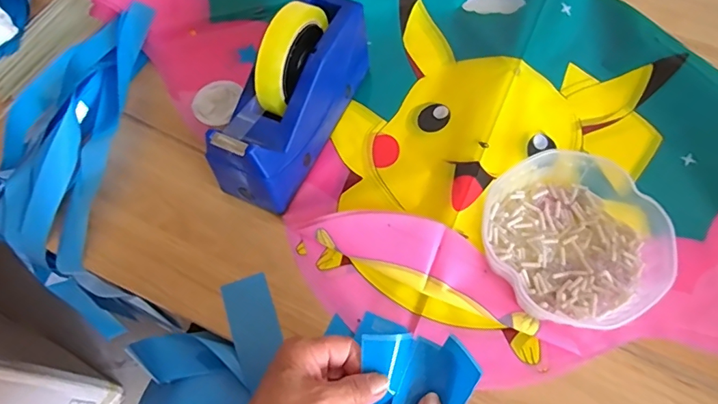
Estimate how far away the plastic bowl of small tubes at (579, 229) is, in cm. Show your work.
Edges: (482, 239), (676, 239)
True size ≈ 17.3 cm
Size in pixels = 676 − 482 = 194 px
Focal length ≈ 480 px
Distance from the camera = focal length × true size / size in pixels = 480 × 17.3 / 194 = 42.8 cm
